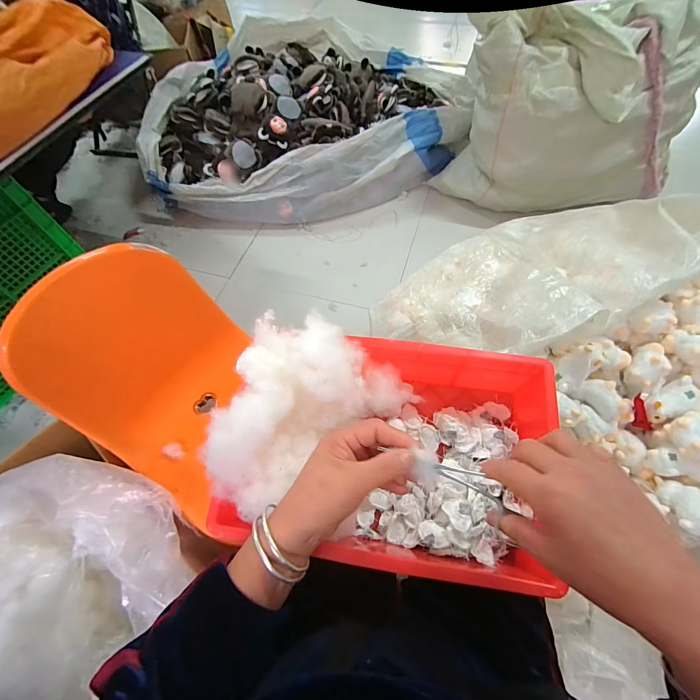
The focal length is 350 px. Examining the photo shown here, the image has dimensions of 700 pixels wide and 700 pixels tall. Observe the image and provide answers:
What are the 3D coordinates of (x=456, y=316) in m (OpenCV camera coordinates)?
(0.260, -0.081, 0.845)

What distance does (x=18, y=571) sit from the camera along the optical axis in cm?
51.4

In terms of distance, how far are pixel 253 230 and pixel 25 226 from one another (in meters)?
0.67

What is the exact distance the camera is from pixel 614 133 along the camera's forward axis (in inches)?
41.02

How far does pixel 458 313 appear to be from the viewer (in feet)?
2.77

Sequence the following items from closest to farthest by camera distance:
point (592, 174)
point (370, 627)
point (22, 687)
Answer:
1. point (370, 627)
2. point (22, 687)
3. point (592, 174)

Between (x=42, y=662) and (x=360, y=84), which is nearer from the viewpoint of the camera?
(x=42, y=662)

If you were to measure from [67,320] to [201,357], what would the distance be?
21.3cm

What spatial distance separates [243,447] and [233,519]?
0.11 m

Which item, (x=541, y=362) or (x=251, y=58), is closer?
(x=541, y=362)

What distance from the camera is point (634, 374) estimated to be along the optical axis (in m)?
0.77

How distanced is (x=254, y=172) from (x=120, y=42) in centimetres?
67.6

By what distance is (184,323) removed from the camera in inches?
25.03

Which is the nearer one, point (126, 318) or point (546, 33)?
point (126, 318)

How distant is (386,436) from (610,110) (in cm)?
122.3

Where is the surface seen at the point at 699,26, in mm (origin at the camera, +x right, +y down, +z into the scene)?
(947, -874, 955)

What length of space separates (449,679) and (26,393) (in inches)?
24.45

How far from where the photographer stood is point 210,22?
1.68 meters

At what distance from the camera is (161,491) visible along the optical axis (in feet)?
1.86

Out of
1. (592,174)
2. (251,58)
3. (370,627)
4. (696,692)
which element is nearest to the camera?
(696,692)

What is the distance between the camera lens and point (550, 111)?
3.392 ft

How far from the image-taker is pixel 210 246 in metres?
1.40

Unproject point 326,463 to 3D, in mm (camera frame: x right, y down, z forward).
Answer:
(-20, 96, 292)
